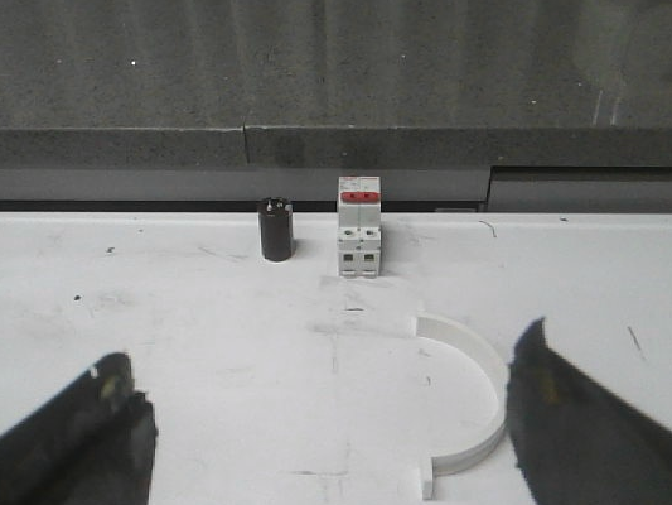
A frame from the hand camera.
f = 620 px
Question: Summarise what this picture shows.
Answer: A gripper's two dark fingers frame a scuffed white surface holding a small black cylinder, a white circuit breaker with a red switch and a white curved piece, with a grey speckled ledge behind.

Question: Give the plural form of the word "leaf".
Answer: The plural of "leaf" is "leaves".

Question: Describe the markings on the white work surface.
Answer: The white surface has scattered dark scuffs, specks and faint smudges.

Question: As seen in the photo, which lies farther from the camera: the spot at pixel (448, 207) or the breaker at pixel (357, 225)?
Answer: the spot at pixel (448, 207)

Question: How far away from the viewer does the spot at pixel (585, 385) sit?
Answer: 9.6 centimeters

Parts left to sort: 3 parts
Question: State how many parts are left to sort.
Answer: There are 3 parts left to sort.

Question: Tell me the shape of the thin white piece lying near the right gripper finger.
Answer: It is a half-circle arc with a short flat tab at each end.

